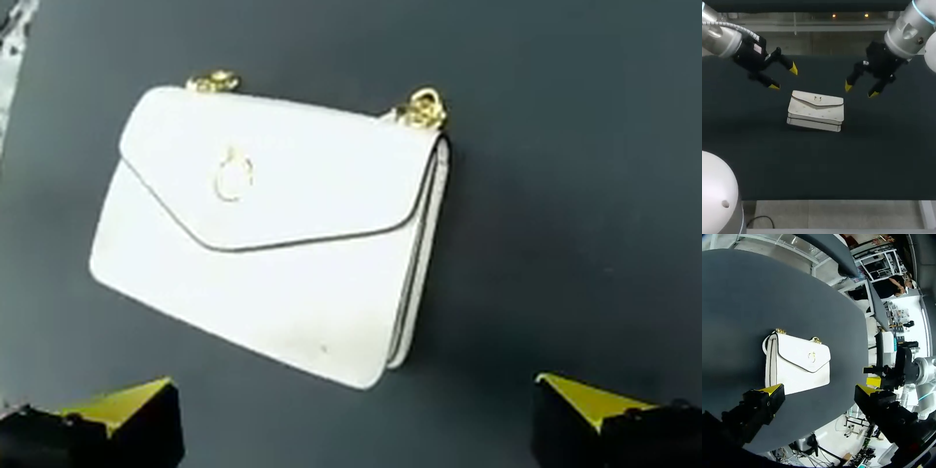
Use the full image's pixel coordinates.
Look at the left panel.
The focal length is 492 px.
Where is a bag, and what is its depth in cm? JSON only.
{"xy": [277, 226], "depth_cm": 24.2}
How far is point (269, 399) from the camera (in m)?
0.314
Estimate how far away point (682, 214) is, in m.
0.216
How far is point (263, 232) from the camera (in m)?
0.244
